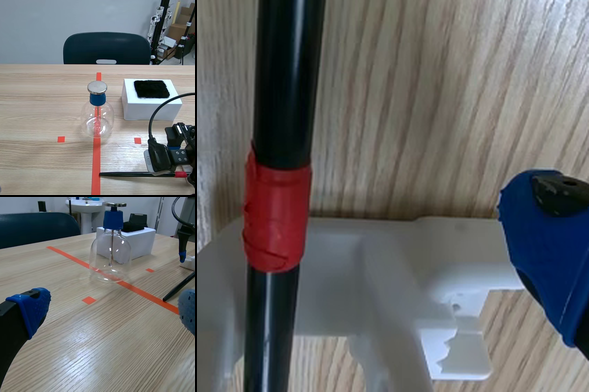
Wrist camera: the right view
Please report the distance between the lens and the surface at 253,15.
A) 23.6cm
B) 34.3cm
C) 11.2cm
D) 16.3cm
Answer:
C
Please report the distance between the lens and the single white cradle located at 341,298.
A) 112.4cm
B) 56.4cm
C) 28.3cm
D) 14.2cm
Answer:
D
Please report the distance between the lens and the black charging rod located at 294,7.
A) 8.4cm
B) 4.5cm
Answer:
A
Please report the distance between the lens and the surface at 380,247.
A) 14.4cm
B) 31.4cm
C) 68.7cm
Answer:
A
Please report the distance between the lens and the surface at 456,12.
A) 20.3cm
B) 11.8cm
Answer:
B
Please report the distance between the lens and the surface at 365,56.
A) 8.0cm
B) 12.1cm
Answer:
B
